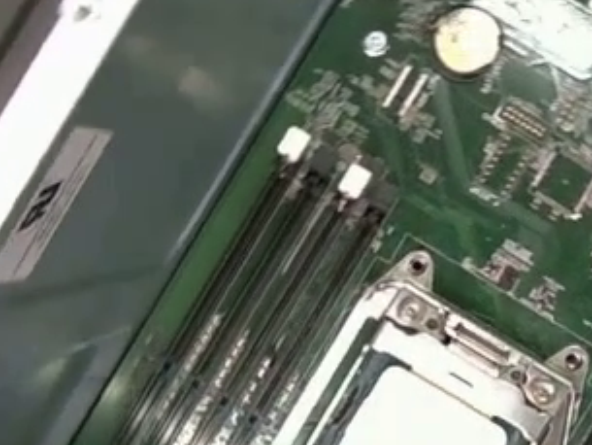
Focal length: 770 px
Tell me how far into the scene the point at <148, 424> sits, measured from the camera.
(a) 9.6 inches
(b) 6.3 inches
(a) 9.6 inches

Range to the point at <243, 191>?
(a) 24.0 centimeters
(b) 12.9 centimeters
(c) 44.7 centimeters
(a) 24.0 centimeters

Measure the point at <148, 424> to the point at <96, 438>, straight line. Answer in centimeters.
1.7 centimeters

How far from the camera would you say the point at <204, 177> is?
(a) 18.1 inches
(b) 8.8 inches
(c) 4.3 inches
(b) 8.8 inches

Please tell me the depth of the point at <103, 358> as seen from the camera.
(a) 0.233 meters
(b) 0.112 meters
(a) 0.233 meters

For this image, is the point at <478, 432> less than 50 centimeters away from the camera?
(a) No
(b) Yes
(b) Yes

